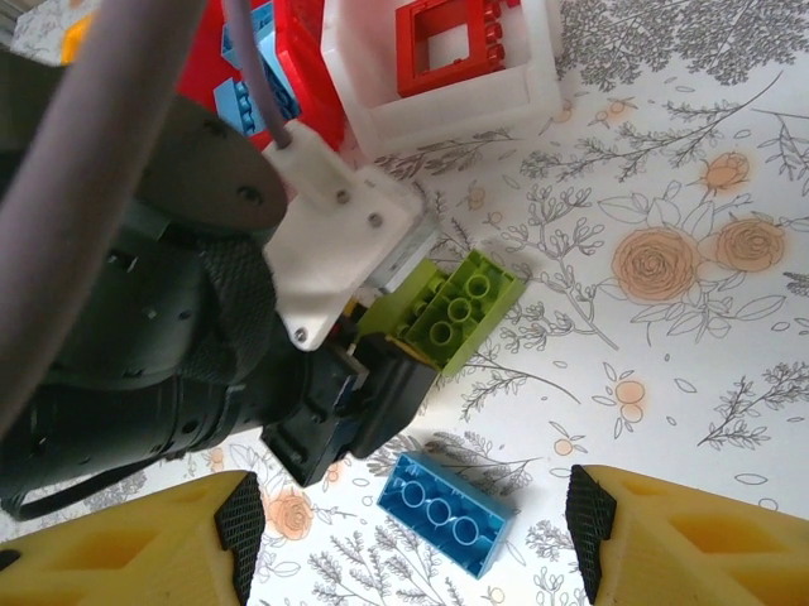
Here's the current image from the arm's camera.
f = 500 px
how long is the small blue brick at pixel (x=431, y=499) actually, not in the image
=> 6.4 centimetres.
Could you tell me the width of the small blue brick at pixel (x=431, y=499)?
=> 3.6 centimetres.
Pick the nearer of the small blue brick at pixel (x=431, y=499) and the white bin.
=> The small blue brick.
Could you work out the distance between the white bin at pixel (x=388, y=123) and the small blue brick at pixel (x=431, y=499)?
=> 21.1 centimetres.
